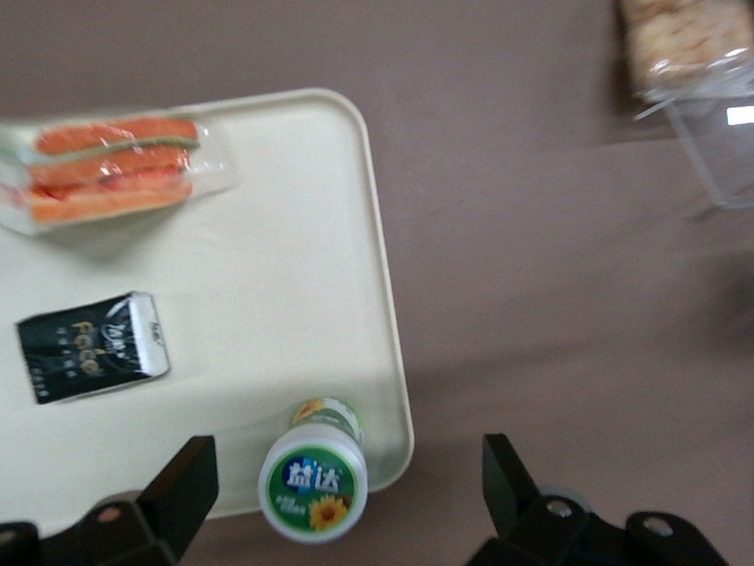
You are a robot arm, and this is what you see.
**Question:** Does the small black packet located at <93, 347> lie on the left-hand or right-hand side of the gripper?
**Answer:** Left, I think.

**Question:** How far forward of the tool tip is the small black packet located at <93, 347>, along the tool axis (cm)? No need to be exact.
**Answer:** 12 centimeters in the pointing direction.

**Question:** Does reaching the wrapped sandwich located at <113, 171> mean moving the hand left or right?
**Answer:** Should be left.

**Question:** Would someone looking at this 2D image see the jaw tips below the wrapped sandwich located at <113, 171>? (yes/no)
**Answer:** Yes.

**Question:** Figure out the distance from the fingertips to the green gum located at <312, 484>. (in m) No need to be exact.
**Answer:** About 0.04 meters.

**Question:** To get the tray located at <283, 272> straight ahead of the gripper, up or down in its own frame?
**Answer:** In the tool frame, pointing straight at the tray located at <283, 272> requires the gripper to move up.

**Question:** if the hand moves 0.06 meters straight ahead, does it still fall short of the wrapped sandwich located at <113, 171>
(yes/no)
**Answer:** yes

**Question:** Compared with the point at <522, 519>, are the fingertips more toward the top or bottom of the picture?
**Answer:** The fingertips are nearer the top of the picture than the point at <522, 519>.

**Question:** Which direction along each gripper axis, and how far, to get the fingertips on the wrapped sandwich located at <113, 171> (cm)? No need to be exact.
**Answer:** It's 13 centimeters left, 10 centimeters up and 10 centimeters forward.

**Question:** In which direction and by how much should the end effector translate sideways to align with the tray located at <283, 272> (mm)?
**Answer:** Should be 57 millimeters left.

